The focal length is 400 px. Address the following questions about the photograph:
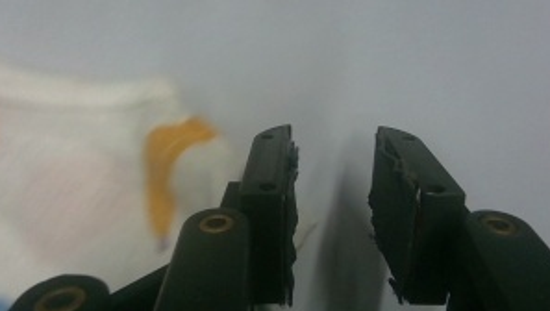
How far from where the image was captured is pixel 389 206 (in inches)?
3.31

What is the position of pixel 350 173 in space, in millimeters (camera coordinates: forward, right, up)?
(115, 22, -5)

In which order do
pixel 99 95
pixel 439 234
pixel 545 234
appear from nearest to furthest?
pixel 439 234, pixel 545 234, pixel 99 95

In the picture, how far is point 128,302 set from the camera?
6.8 cm

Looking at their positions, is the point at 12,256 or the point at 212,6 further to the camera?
the point at 212,6

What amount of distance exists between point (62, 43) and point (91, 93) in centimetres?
2.7

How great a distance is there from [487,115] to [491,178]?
0.020 metres

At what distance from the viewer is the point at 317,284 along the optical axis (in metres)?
0.109

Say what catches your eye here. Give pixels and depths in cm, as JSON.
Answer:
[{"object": "pants", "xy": [43, 167], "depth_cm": 13.0}]

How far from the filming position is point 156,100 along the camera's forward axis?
0.441 feet

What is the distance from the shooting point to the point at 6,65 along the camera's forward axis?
147 mm

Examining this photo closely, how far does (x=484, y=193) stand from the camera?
0.112m

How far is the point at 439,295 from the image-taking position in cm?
7.6

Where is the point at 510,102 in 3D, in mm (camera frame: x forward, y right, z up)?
(120, 73, 16)

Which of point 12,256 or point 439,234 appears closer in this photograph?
point 439,234

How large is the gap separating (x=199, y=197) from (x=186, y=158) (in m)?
0.016

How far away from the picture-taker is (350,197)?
10.9 centimetres

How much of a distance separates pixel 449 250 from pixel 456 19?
0.093 m
